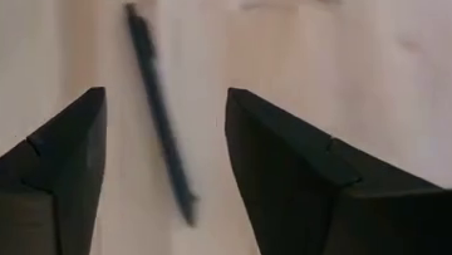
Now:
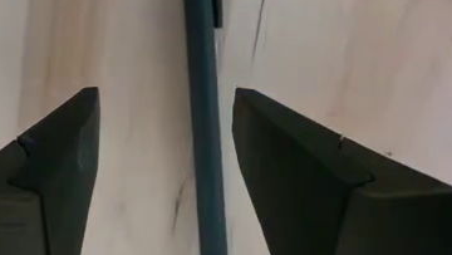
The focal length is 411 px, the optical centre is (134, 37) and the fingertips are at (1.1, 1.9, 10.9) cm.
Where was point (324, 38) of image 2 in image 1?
[214, 50]
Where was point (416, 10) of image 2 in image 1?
[260, 22]
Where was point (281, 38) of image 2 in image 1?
[192, 57]
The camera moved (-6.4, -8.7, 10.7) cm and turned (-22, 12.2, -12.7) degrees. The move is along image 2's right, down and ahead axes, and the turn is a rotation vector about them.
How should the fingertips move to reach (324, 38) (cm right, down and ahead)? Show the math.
Match in image 1: (214, 50)
Lens distortion: small
With the camera's turn undone = (214, 50) rotated by (22, -12.2, 12.7) degrees = (140, -103)
Disparity in x = 140 - 324 = -184 px
Pixels from centre = 140 - 134 = 6 px
Depth = (focal length * move right - pixels from centre * move ahead) / disparity = (411 * (-6.4) - 6 * 10.7) / (-184) = (-2630.4 - 64.2) / (-184) = -2694.6 / (-184) = 14.6 cm
Right of the camera = (x - centre x) * depth / focal length = (324 - 134) * 14.6 / 411 = 6.7 cm
Down from the camera = (y - centre y) * depth / focal length = (38 - 37) * 14.6 / 411 = 0.0 cm
Offset = (right, down, depth) - fingertips = (6.7, 0.0, 14.6) - (1.1, 1.9, 10.9) = (5.6, -1.9, 3.7) cm
Between the fingers? no
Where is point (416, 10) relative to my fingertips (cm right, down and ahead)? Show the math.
Match in image 1: (260, 22)
Lens distortion: small
With the camera's turn undone = (260, 22) rotated by (22, -12.2, 12.7) degrees = (193, -121)
Disparity in x = 193 - 416 = -223 px
Pixels from centre = 193 - 134 = 59 px
Depth = (focal length * move right - pixels from centre * move ahead) / disparity = (411 * (-6.4) - 59 * 10.7) / (-223) = (-2630.4 - 631.3) / (-223) = -3261.7 / (-223) = 14.6 cm
Right of the camera: about 10.2 cm
Down from the camera: about -1.0 cm
Offset = (right, down, depth) - fingertips = (10.2, -1.0, 14.6) - (1.1, 1.9, 10.9) = (9.1, -2.9, 3.7) cm
Between the fingers? no
